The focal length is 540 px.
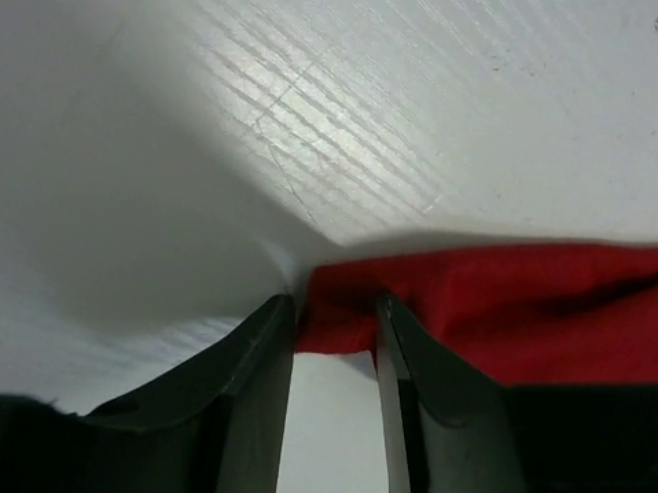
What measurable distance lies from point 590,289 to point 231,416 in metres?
0.159

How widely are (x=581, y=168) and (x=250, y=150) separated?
11.0cm

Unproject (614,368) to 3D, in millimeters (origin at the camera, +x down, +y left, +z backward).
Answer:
(50, -117, -212)

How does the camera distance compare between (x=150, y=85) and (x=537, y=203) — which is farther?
(x=537, y=203)

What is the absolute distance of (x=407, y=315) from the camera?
12.3 cm

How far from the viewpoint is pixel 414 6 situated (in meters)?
0.126

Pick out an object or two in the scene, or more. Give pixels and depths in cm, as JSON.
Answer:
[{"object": "red cloth", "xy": [570, 315], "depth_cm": 19.0}]

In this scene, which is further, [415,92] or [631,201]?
[631,201]

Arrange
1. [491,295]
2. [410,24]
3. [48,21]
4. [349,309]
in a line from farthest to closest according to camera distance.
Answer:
[491,295]
[349,309]
[410,24]
[48,21]

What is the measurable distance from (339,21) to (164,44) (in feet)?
0.127

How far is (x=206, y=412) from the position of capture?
7.0cm

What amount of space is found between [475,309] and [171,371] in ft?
0.364

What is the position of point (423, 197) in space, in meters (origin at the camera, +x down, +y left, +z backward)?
(-0.014, -0.027, -0.151)

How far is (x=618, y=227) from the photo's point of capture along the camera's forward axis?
191 mm

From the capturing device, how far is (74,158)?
0.370ft

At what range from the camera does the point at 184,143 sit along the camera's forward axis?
0.120 metres

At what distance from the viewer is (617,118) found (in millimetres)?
167

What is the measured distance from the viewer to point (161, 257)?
0.424ft
